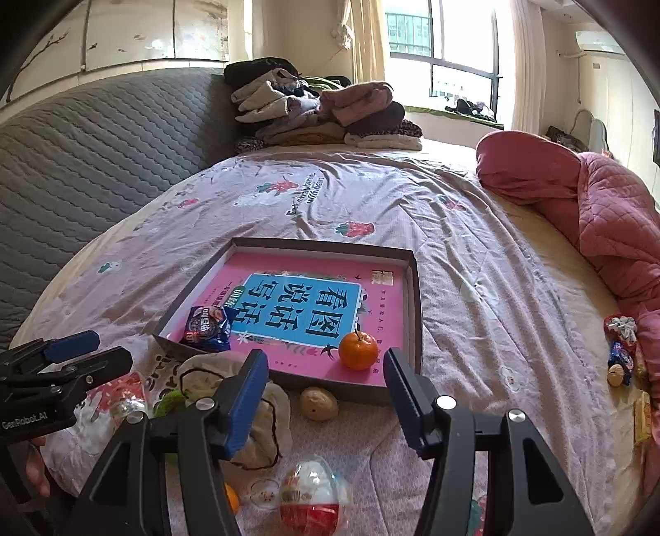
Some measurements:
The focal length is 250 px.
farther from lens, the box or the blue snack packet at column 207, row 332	box
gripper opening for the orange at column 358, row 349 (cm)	3.8
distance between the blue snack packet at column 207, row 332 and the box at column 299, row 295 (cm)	13.1
